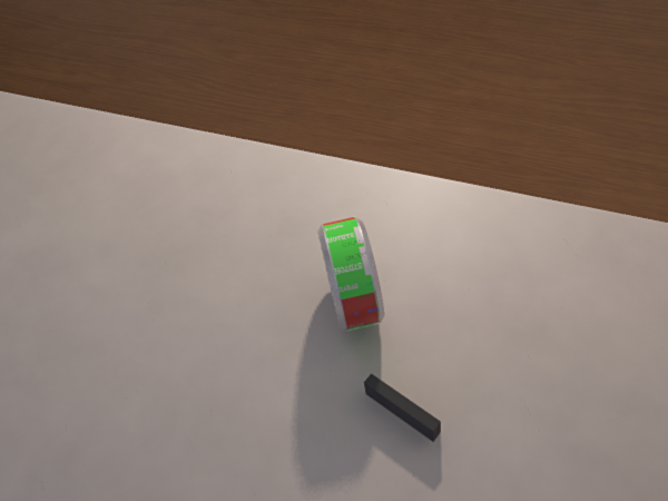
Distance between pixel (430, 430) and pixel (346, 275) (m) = 0.123
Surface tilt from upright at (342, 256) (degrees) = 74
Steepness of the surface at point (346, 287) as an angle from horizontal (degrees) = 47
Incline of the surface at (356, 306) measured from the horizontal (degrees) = 70
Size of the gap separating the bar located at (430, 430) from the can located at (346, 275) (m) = 0.036
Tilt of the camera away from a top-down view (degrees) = 37
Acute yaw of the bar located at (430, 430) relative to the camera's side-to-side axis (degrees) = 40
